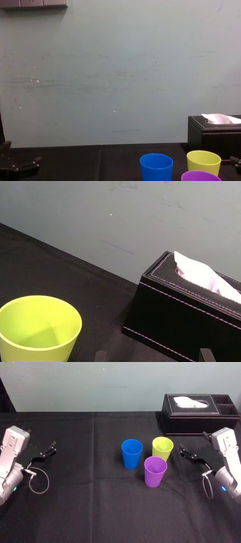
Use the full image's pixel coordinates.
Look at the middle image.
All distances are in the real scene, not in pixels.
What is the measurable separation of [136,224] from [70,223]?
231mm

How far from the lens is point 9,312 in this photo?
18.8 cm

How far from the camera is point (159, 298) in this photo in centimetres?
27.0

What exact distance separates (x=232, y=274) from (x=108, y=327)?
1.454 ft

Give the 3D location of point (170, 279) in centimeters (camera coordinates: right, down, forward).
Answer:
(6.3, 1.0, 27.9)

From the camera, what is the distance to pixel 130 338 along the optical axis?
0.31 metres

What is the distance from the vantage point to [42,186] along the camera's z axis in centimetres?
77.1

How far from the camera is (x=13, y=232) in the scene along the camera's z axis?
1.658 feet

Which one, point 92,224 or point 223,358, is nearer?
point 223,358

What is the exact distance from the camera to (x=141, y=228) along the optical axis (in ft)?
2.21

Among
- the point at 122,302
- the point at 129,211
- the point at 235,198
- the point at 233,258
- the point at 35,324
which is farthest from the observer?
the point at 129,211

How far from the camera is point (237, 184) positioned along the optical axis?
1.766ft

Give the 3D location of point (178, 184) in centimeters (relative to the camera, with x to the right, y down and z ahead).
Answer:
(15.4, -22.7, 59.6)

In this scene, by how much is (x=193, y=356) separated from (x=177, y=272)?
0.11 metres

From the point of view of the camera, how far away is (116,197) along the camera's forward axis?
2.225ft

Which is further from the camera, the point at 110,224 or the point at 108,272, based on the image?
the point at 110,224

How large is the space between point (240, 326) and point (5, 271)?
0.35 metres
